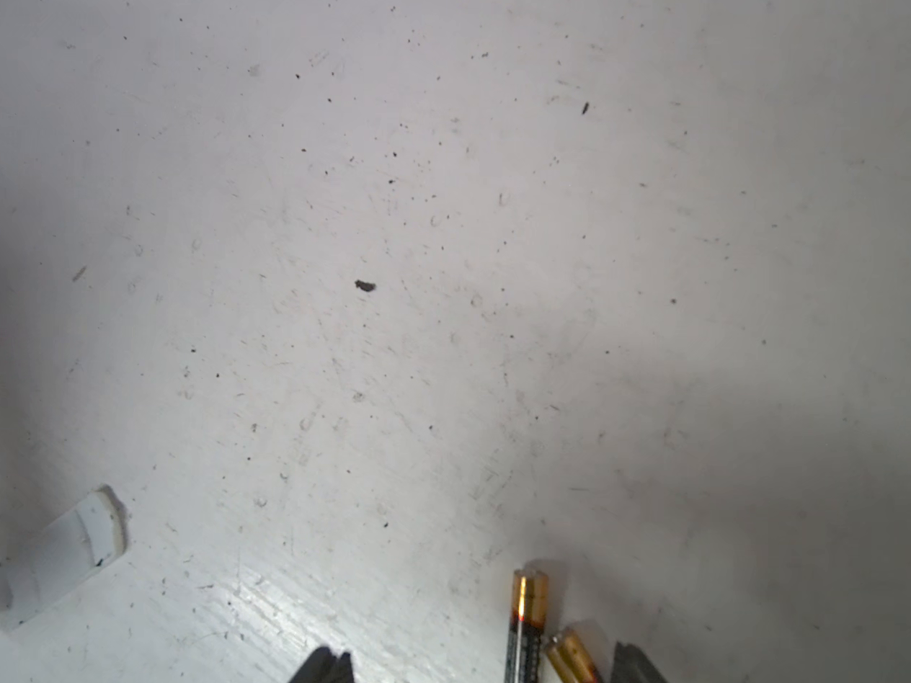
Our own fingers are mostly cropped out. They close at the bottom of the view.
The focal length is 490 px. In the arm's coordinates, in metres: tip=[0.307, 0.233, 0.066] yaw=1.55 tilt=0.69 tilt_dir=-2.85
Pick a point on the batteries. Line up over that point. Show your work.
Batteries: pixel (522, 665)
Spot straight below the gripper: (512, 614)
Gap right in the picture ≈ 0.002 m
Gap up in the picture ≈ -0.013 m
Picture right, in the arm's axes = (cos(yaw), sin(yaw)) = (cos(1.55), sin(1.55)) = (0.021, 1.000)
Picture up, in the arm's axes = (-sin(yaw), cos(yaw)) = (-1.000, 0.021)
Move = gap right * picture right + gap up * picture up = 0.002 * (0.021, 1.000) + (-0.013) * (-1.000, 0.021) = (0.013, 0.002) m
New position = tip + move = (0.307, 0.233) + (0.013, 0.002) = (0.320, 0.235) m
Distance to move = sqrt(0.013^2 + 0.002^2) = 0.013 m
Lined up to begin with (within 0.02 m)? 0.013 < 0.02, so yes
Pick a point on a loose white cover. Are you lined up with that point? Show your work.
Loose white cover: pixel (57, 560)
Spot straight below the gripper: (512, 614)
Gap right in the picture ≈ -0.172 m
Gap up in the picture ≈ 0.008 m
Picture right, in the arm's axes = (cos(yaw), sin(yaw)) = (cos(1.55), sin(1.55)) = (0.021, 1.000)
Picture up, in the arm's axes = (-sin(yaw), cos(yaw)) = (-1.000, 0.021)
Move = gap right * picture right + gap up * picture up = -0.172 * (0.021, 1.000) + 0.008 * (-1.000, 0.021) = (-0.012, -0.172) m
New position = tip + move = (0.307, 0.233) + (-0.012, -0.172) = (0.295, 0.061) m
Distance to move = sqrt((-0.012)^2 + (-0.172)^2) = 0.172 m
Lined up (within 0.02 m)? 0.172 >= 0.02, so no
